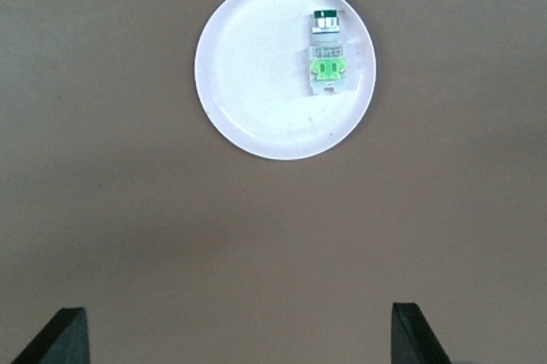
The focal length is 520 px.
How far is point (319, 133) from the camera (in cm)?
54.7
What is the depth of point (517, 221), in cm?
55.8
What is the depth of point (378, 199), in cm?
55.8
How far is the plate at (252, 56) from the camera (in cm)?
54.0
